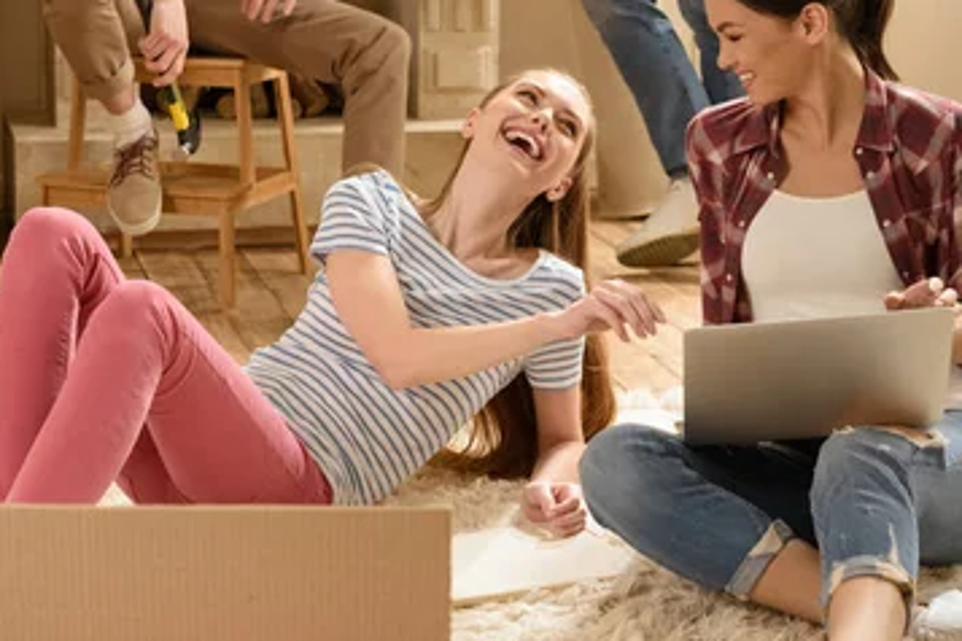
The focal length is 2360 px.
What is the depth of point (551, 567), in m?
2.74
